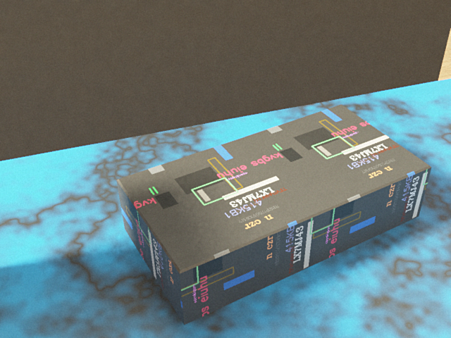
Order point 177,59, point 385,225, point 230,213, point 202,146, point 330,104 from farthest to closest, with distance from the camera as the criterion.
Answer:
point 177,59
point 330,104
point 202,146
point 385,225
point 230,213

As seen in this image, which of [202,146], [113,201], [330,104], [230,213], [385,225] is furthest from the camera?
[330,104]

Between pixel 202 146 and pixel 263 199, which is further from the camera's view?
pixel 202 146

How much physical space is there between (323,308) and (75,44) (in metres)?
0.404

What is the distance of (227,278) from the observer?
23.3cm

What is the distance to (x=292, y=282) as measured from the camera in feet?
0.832

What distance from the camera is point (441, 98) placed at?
38.0cm

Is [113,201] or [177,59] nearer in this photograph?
[113,201]

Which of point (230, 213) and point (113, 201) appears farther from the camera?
point (113, 201)

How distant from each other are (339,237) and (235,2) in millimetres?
378

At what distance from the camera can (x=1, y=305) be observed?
0.246 m

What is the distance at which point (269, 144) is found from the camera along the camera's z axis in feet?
0.926

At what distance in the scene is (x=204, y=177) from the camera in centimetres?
26.2

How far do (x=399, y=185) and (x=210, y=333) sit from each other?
10.9 cm

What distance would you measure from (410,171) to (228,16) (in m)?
0.367

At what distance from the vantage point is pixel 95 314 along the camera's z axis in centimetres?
24.1

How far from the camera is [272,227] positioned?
0.770 feet

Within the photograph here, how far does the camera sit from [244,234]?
231 mm

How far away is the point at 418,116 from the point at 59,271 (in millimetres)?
239

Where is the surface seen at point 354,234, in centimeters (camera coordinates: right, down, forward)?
(6.1, 3.1, 26.5)

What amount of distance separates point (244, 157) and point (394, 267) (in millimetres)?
86

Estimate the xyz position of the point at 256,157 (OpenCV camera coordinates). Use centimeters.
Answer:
(1.5, -0.6, 27.4)

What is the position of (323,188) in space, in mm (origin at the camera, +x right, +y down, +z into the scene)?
(44, 9, 254)
